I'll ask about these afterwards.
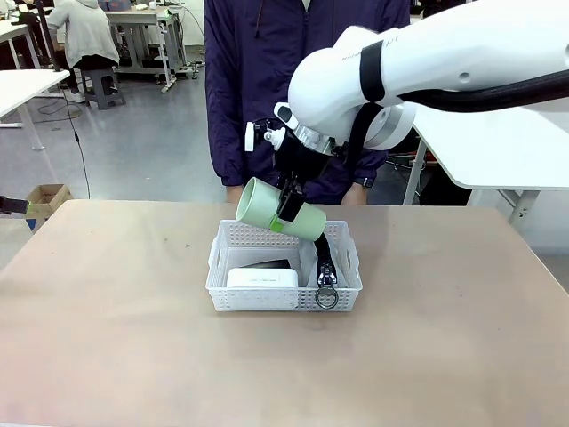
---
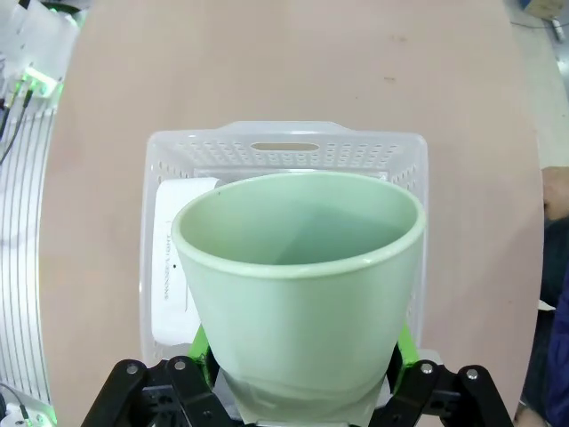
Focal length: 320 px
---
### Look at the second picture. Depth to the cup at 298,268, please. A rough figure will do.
about 7 cm

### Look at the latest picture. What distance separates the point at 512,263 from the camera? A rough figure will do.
about 28 cm

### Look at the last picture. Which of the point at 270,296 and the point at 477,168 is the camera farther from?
the point at 477,168

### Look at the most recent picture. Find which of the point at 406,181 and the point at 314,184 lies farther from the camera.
the point at 406,181

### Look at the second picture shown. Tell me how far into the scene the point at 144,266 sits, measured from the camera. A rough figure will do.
about 23 cm

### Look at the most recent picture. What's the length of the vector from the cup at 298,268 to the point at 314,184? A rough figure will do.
about 7 cm

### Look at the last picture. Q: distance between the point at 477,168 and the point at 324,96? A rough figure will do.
about 18 cm

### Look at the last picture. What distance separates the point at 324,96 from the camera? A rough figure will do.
about 31 cm

